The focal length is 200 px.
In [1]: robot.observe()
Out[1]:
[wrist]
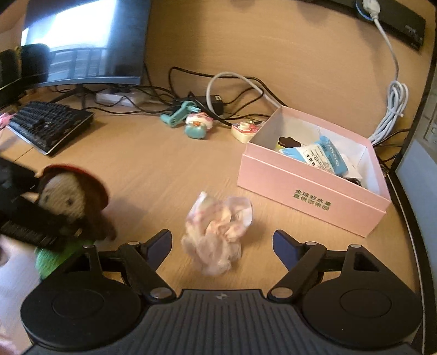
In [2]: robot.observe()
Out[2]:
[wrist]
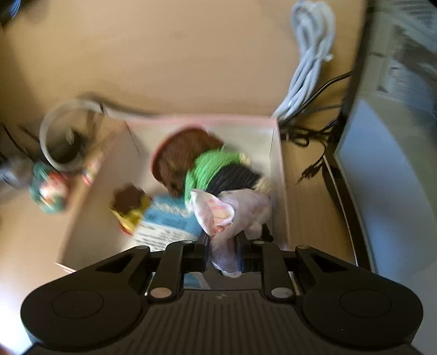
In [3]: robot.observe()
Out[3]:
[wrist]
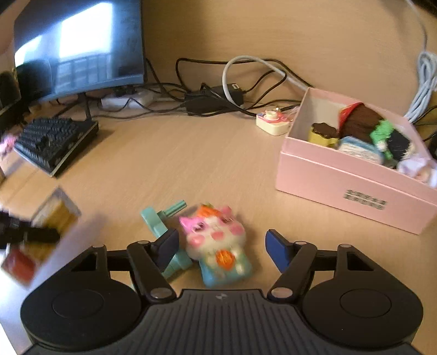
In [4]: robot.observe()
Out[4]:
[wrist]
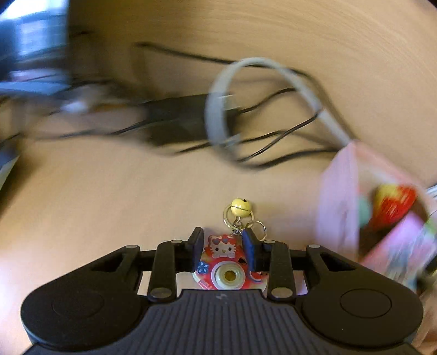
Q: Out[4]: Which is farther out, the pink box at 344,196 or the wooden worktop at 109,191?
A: wooden worktop
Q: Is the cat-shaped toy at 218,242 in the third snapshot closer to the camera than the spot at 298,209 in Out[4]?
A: yes
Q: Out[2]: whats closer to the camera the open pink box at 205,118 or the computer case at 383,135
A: computer case
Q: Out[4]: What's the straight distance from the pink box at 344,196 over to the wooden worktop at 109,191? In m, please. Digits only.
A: 0.230
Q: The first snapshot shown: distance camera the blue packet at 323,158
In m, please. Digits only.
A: 0.252
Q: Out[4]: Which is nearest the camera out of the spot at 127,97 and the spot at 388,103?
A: spot at 388,103
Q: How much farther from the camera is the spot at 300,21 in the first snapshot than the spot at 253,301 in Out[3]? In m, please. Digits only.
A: 0.243
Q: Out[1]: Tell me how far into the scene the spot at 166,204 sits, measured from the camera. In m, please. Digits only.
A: 0.243
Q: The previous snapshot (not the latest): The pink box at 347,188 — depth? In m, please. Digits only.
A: 0.174
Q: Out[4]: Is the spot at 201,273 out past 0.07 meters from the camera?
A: yes
